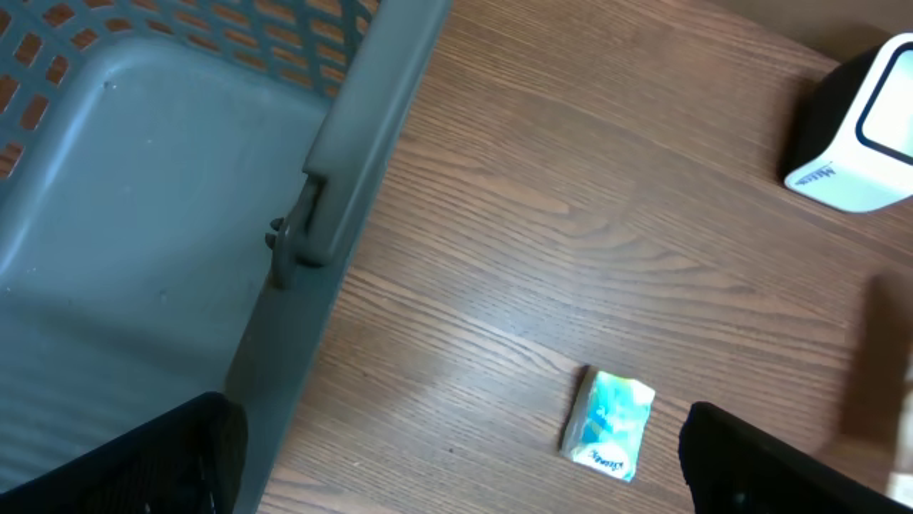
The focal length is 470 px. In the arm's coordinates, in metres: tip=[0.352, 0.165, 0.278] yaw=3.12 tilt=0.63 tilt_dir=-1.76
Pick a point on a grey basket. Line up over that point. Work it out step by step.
Grey basket: pixel (179, 99)
Spot straight below the gripper: (411, 356)
Error right in the image ≈ -0.196 m
Error up in the image ≈ 0.206 m
Image right, in the arm's axes = (cos(yaw), sin(yaw)) = (cos(3.12), sin(3.12)) = (-1.000, 0.022)
Image up, in the arm's axes = (-sin(yaw), cos(yaw)) = (-0.022, -1.000)
Move = error right × image right + error up × image up = -0.196 × (-1.000, 0.022) + 0.206 × (-0.022, -1.000) = (0.191, -0.210) m
New position = tip + move = (0.352, 0.165) + (0.191, -0.210) = (0.543, -0.045) m
Length of the move = √(0.191² + (-0.210)²) = 0.284 m
Lined up before the move (within 0.02 m)? 0.284 ≥ 0.02, so no
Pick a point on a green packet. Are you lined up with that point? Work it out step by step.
Green packet: pixel (609, 414)
Spot straight below the gripper: (411, 356)
Error right in the image ≈ 0.151 m
Error up in the image ≈ -0.041 m
Image right, in the arm's axes = (cos(yaw), sin(yaw)) = (cos(3.12), sin(3.12)) = (-1.000, 0.022)
Image up, in the arm's axes = (-sin(yaw), cos(yaw)) = (-0.022, -1.000)
Move = error right × image right + error up × image up = 0.151 × (-1.000, 0.022) + (-0.041) × (-0.022, -1.000) = (-0.150, 0.044) m
New position = tip + move = (0.352, 0.165) + (-0.150, 0.044) = (0.202, 0.209) m
Length of the move = √((-0.150)² + 0.044²) = 0.156 m
Lined up (within 0.02 m)? 0.156 ≥ 0.02, so no
